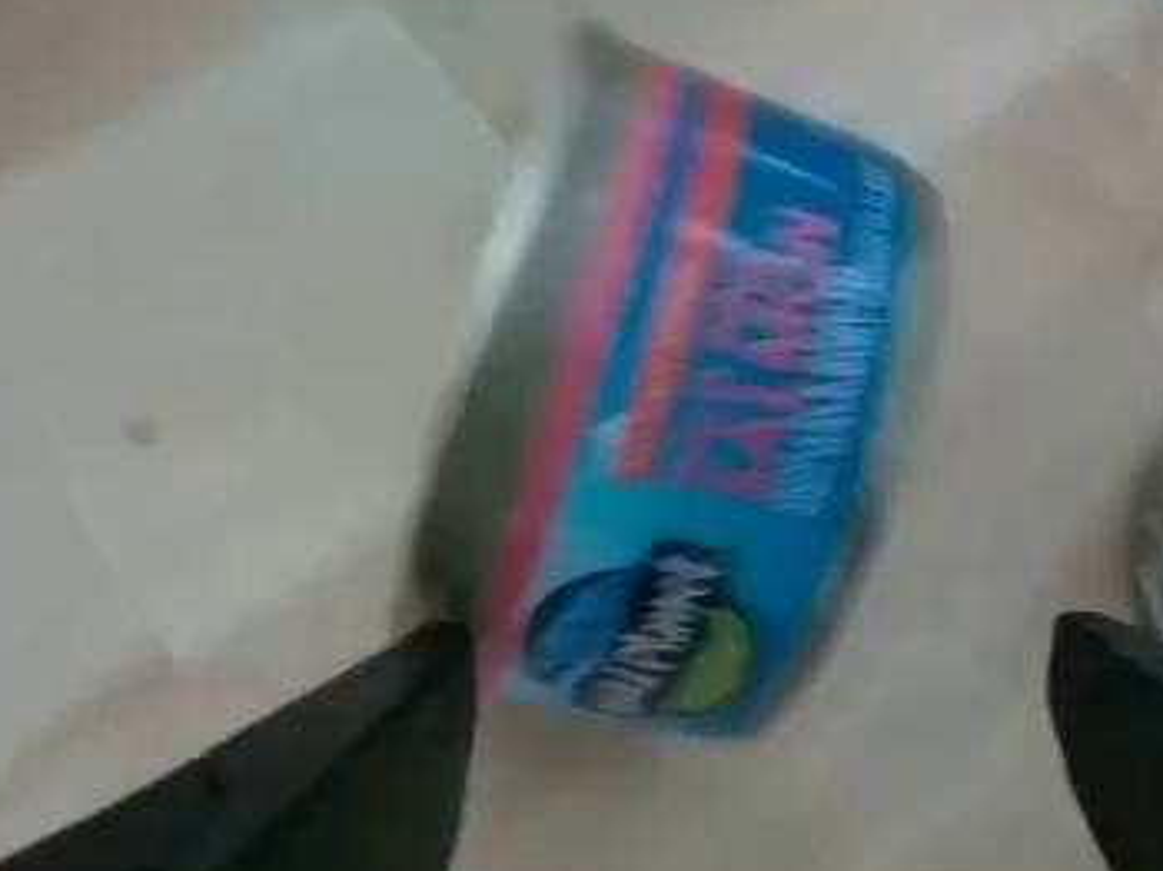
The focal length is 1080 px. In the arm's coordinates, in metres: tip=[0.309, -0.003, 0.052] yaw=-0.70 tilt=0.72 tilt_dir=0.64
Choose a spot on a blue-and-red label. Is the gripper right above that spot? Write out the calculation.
Blue-and-red label: at (699, 440)
Going straight down, the gripper lands at: (752, 655)
Offset right in the picture ≈ -0.008 m
Offset up in the picture ≈ 0.018 m
Picture right, in the arm's axes = (cos(yaw), sin(yaw)) = (cos(-0.70), sin(-0.70)) = (0.765, -0.644)
Picture up, in the arm's axes = (-sin(yaw), cos(yaw)) = (0.644, 0.765)
Move = offset right · picture right + offset up · picture up = -0.008 · (0.765, -0.644) + 0.018 · (0.644, 0.765) = (0.005, 0.019) m
Target = tip + move = (0.309, -0.003) + (0.005, 0.019) = (0.314, 0.016) m
Distance to move = √(0.005² + 0.019²) = 0.01965 m
Lined up (within 0.02 m)? 0.01965 < 0.02, so yes
